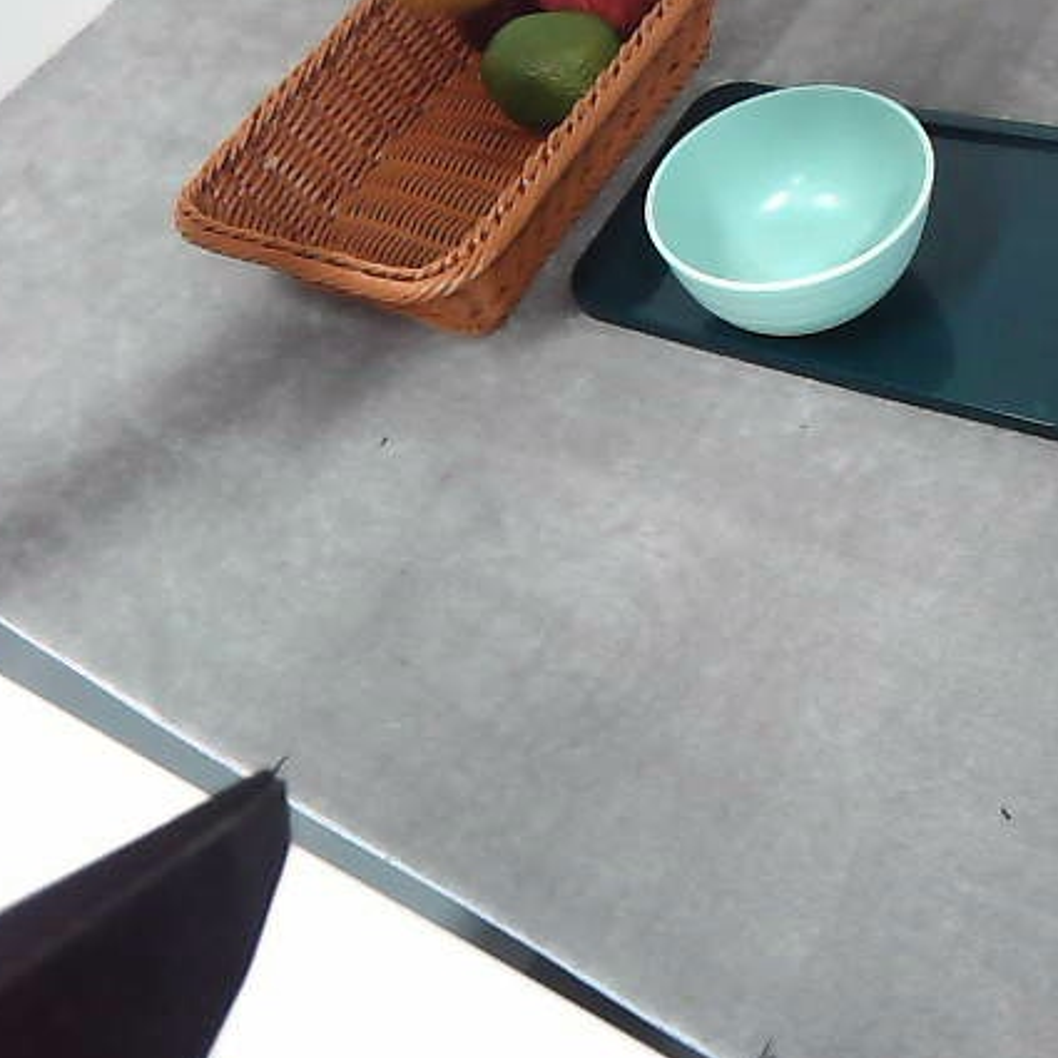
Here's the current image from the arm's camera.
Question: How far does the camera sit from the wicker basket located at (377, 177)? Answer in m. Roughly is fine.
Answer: 0.62 meters

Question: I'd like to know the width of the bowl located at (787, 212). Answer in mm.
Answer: 120 millimeters

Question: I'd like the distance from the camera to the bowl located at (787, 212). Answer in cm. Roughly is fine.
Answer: 51 centimeters

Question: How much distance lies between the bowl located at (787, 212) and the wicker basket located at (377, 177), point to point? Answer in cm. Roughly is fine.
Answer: 25 centimeters

